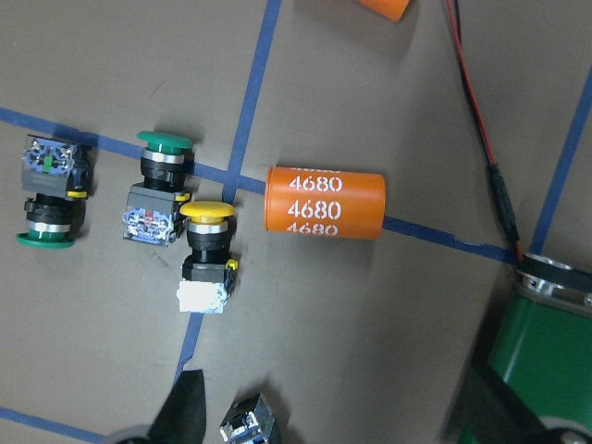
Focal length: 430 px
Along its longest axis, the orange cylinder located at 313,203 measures 3 inches.
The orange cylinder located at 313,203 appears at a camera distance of 11 inches.
